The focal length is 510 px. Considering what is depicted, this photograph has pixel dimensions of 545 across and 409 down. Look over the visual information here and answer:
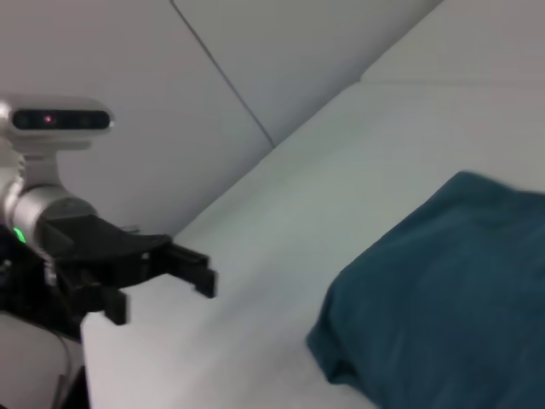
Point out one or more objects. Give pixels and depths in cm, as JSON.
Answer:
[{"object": "shirt", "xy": [451, 290], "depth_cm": 38.7}]

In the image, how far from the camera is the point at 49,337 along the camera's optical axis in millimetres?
1860

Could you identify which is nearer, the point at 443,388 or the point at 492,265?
the point at 443,388

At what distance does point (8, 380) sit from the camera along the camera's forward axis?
69.43 inches

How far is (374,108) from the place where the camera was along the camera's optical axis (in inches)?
28.76

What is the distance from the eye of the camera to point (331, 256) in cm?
52.5

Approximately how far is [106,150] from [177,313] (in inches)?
11.85

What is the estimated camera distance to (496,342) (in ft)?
1.096

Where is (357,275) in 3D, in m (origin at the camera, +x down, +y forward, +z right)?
(0.062, 0.462, 0.072)

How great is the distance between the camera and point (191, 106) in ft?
2.707

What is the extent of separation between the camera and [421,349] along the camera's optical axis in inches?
14.28

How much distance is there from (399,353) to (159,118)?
570 mm

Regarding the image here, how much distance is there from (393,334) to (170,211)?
553 mm

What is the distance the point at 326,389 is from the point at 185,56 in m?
0.575

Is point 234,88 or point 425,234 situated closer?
point 425,234

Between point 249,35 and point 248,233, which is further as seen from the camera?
point 249,35

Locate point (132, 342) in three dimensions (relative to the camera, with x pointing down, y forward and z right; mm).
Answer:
(172, 654, -182)

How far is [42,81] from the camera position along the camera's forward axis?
727 millimetres
